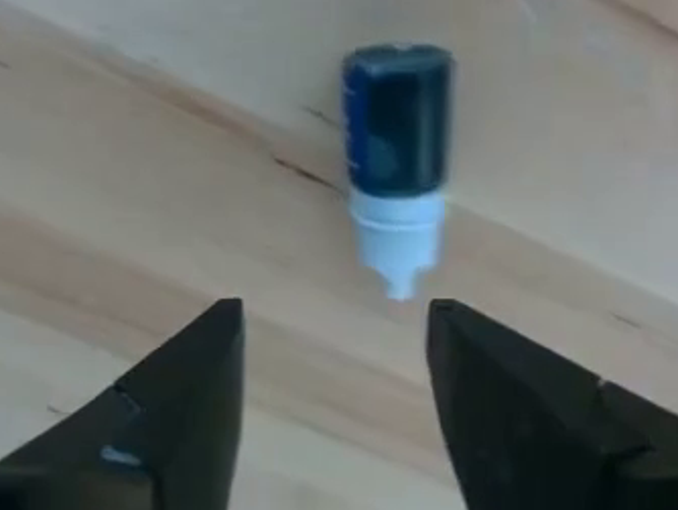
Tell me how the hand must move, in its own frame, to be at the blue-labelled food coloring bottle at (396,155). I need it in cm. Reply in plain English. The fingertips will meet the blue-labelled food coloring bottle at (396,155) after a gripper-frame move of 0.9 cm right, 2.6 cm up and 1.8 cm forward.
